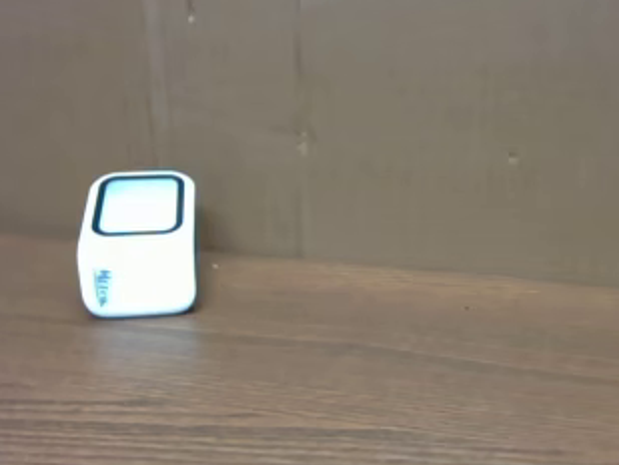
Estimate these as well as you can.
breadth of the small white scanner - 88 millimeters
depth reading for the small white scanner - 514 millimeters
